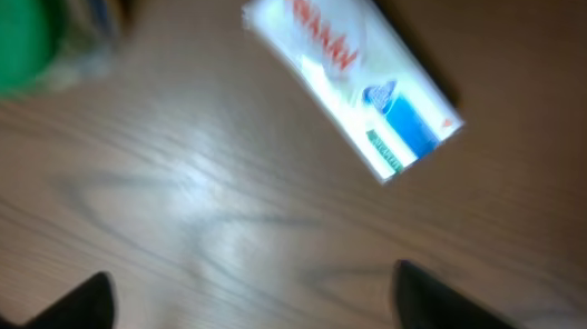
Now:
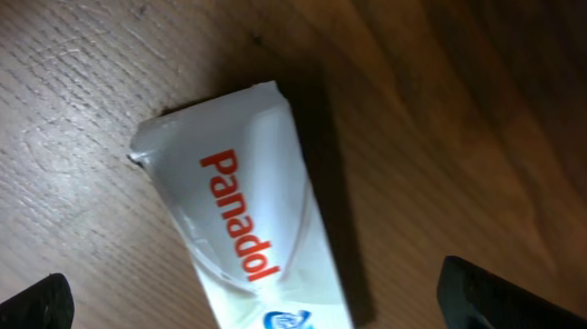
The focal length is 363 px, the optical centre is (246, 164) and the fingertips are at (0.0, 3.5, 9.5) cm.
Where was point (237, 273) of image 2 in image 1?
[332, 66]
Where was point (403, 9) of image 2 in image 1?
out of view
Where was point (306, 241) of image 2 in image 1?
[369, 27]
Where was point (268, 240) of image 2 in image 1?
[343, 33]
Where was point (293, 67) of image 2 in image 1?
out of view
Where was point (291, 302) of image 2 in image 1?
[377, 76]
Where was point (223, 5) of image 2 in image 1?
out of view
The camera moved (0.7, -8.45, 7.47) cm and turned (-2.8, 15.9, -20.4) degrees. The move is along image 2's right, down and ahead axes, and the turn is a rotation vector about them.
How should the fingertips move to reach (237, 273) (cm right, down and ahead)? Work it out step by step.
Match in image 1: (332, 66)
Lens distortion: small
With the camera's turn undone = (332, 66) rotated by (2.8, -15.9, 20.4) degrees = (263, 69)
Parallax in y = 69 − 273 = -204 px
Pixels from centre = 69 − 164 = -95 px
Depth = (focal length × move down − pixels from centre × move ahead) ÷ parallax = (363 × (-8.45) − (-95) × 7.47) ÷ (-204) = (-3067.35 − (-709.65)) ÷ (-204) = -2357.7 ÷ (-204) = 11.6 cm
Right of the camera = (x − centre x) × depth ÷ focal length = (237 − 246) × 11.6 ÷ 363 = -0.3 cm
Down from the camera = (y − centre y) × depth ÷ focal length = (273 − 164) × 11.6 ÷ 363 = 3.5 cm
Offset = (right, down, depth) − fingertips = (-0.3, 3.5, 11.6) − (0.0, 3.5, 9.5) = (-0.3, 0.0, 2.1) cm
Would the fingertips close on that exact spot? no
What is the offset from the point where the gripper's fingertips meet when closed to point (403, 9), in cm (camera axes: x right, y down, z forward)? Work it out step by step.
Match in image 1: out of view, so can't triangulate
Depth by eye ≈ 11.7 cm
Right of the camera = (x − centre x) × depth ÷ focal length = (403 − 246) × 11.7 ÷ 363 = 5.1 cm
Down from the camera = (y − centre y) × depth ÷ focal length = (9 − 164) × 11.7 ÷ 363 = -5.0 cm
Offset = (right, down, depth) − fingertips = (5.1, -5.0, 11.7) − (0.0, 3.5, 9.5) = (5.1, -8.5, 2.2) cm
Would the fingertips close on that exact spot? no
